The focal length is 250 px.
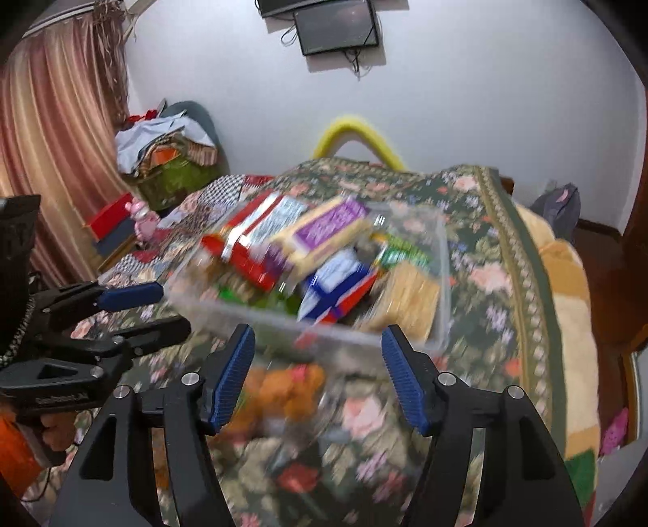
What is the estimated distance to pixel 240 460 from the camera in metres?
0.151

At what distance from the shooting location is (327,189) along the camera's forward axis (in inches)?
17.93

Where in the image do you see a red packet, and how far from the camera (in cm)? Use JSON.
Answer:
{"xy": [243, 238], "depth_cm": 22.4}

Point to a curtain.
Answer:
(52, 142)

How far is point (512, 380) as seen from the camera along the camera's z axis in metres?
0.150

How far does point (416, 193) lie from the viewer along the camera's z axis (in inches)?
17.97

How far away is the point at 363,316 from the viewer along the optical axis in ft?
0.620

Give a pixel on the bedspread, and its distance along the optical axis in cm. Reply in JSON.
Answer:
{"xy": [486, 228], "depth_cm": 31.6}

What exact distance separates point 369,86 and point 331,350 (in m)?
1.339

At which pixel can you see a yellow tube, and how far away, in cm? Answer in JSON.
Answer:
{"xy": [352, 124], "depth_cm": 119.9}

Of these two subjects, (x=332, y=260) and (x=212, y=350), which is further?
(x=212, y=350)

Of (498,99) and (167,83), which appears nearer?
(498,99)

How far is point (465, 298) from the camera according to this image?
0.766ft

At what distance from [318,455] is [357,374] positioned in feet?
0.254

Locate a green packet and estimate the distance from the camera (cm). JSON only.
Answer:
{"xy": [399, 250], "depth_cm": 22.7}

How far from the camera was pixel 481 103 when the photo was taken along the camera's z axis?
861 mm

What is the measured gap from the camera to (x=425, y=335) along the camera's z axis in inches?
5.92

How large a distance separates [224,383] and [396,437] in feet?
0.476

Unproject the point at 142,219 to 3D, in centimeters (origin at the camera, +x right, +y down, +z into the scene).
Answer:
(-75.4, -21.2, 88.2)

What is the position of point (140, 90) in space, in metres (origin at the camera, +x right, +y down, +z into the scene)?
(-1.480, -1.502, 1.293)

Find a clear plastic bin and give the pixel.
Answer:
[444,284]

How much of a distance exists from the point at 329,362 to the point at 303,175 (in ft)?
1.491

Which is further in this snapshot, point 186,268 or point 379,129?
point 379,129
